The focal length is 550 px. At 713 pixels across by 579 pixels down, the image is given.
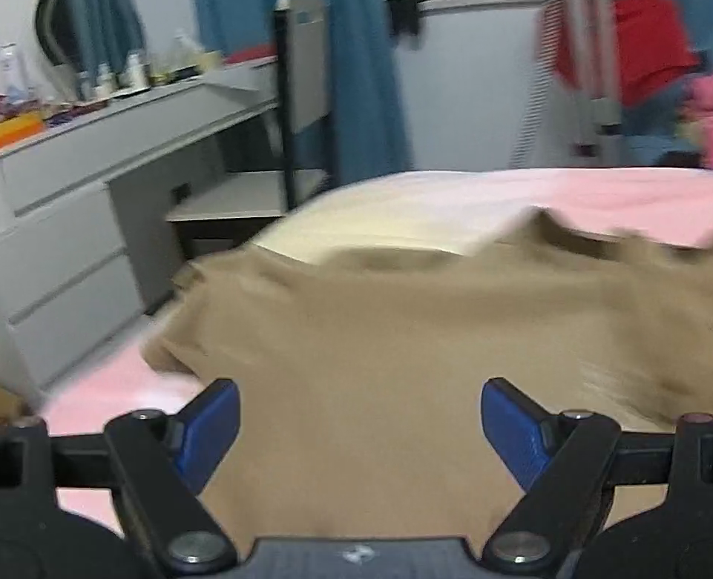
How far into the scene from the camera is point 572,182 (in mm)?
533

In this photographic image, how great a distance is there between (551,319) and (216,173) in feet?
6.089

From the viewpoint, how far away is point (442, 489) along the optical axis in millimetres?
265

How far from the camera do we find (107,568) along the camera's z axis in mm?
54

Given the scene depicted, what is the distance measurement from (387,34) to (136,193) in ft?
3.183

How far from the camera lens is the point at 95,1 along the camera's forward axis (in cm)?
138.9

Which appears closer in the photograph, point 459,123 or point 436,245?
point 436,245

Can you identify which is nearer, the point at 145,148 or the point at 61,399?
the point at 61,399

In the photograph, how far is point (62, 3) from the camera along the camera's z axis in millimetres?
1285

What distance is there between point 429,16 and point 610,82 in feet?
2.357

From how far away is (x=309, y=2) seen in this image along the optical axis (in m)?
1.317

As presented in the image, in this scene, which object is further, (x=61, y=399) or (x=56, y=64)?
(x=56, y=64)

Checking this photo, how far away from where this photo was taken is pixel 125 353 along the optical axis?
1.443 ft

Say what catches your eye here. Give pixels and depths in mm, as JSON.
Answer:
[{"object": "tan shirt", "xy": [426, 332], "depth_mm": 360}]

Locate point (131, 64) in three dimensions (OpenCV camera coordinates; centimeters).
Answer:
(-69.2, -68.3, 148.8)

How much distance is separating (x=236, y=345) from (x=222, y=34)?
182.7cm

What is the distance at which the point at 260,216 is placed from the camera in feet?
4.666

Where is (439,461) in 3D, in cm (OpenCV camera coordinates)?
(4.4, 9.2, 28.2)
